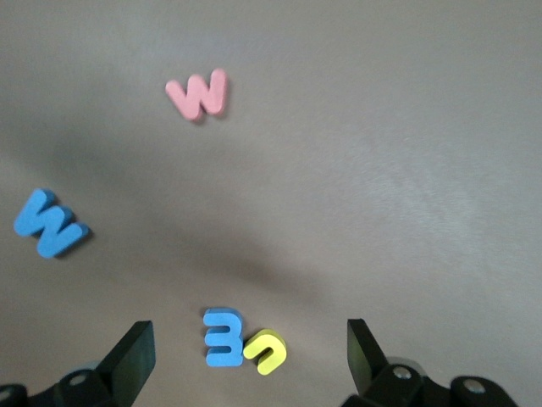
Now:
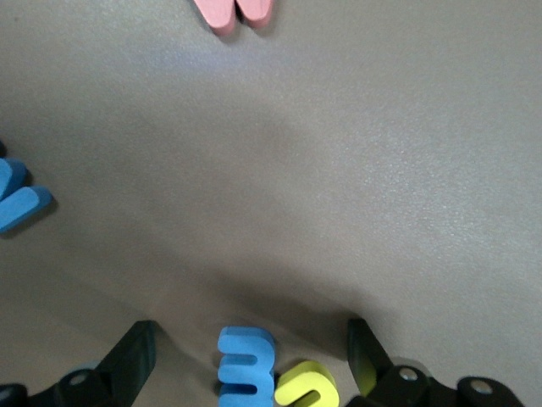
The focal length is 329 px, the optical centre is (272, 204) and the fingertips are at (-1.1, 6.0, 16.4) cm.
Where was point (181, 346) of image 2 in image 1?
[180, 322]
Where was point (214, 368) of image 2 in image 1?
[202, 336]
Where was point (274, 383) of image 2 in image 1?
[242, 344]
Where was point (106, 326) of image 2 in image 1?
[128, 313]
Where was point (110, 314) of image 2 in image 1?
[131, 305]
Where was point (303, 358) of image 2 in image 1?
[262, 327]
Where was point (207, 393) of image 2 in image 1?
[198, 354]
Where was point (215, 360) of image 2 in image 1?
[202, 332]
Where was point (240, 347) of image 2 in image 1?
[218, 321]
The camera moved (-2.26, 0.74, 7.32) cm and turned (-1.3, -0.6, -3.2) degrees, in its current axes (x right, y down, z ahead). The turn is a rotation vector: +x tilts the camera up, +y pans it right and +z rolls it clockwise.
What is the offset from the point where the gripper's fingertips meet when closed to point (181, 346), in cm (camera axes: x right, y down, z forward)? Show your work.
Same point in image 1: (180, 322)
Lens distortion: small
With the camera's turn undone = (180, 322) rotated by (1.3, 0.6, 3.2) degrees = (178, 308)
Shift in y = 308 - 346 = -38 px
Pixels from centre = 308 - 204 = 104 px
Depth = (focal length * move down - pixels from centre * move ahead) / shift = (329 * 0.74 - 104 * 7.32) / (-38) = (243.46 - 761.28) / (-38) = -517.82 / (-38) = 13.6 cm
Right of the camera = (x - centre x) * depth / focal length = (181 - 272) * 13.6 / 329 = -3.8 cm
Down from the camera = (y - centre y) * depth / focal length = (346 - 204) * 13.6 / 329 = 5.9 cm
From the fingertips = (right, down, depth) - fingertips = (-3.8, 5.9, 13.6) - (-1.1, 6.0, 16.4) = (-2.7, -0.1, -2.8) cm
Between the fingers? maybe
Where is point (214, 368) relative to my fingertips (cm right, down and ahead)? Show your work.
Same point in image 1: (202, 336)
Lens distortion: small
With the camera's turn undone = (202, 336) rotated by (1.3, 0.6, 3.2) degrees = (199, 323)
Shift in y = 323 - 368 = -45 px
Pixels from centre = 323 - 204 = 119 px
Depth = (focal length * move down - pixels from centre * move ahead) / shift = (329 * 0.74 - 119 * 7.32) / (-45) = (243.46 - 871.08) / (-45) = -627.62 / (-45) = 13.9 cm
Right of the camera = (x - centre x) * depth / focal length = (214 - 272) * 13.9 / 329 = -2.5 cm
Down from the camera = (y - centre y) * depth / focal length = (368 - 204) * 13.9 / 329 = 6.9 cm
From the fingertips = (right, down, depth) - fingertips = (-2.5, 6.9, 13.9) - (-1.1, 6.0, 16.4) = (-1.4, 0.9, -2.5) cm
Between the fingers? yes
